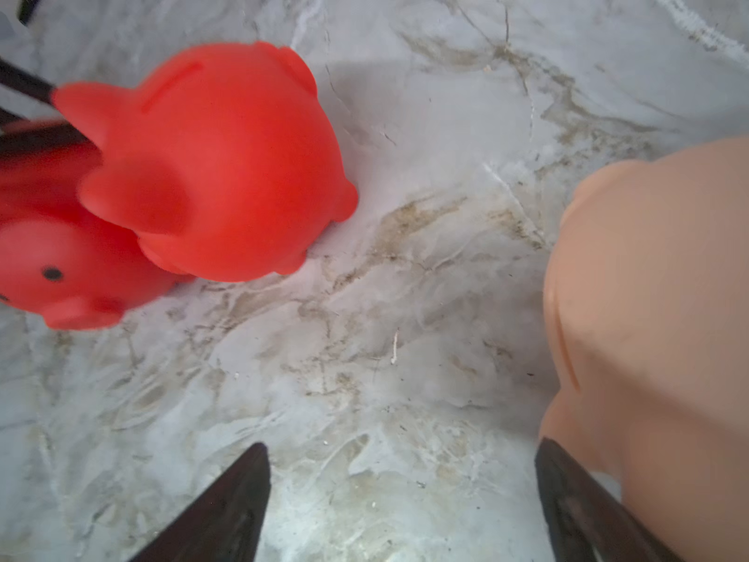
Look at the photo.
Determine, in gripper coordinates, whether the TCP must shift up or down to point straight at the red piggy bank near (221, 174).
up
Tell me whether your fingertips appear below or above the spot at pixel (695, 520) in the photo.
above
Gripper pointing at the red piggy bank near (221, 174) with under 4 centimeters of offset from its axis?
no
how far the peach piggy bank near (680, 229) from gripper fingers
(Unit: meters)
approx. 0.092 meters
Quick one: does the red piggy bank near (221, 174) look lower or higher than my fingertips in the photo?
higher
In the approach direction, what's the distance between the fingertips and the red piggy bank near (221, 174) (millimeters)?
approx. 74 millimeters
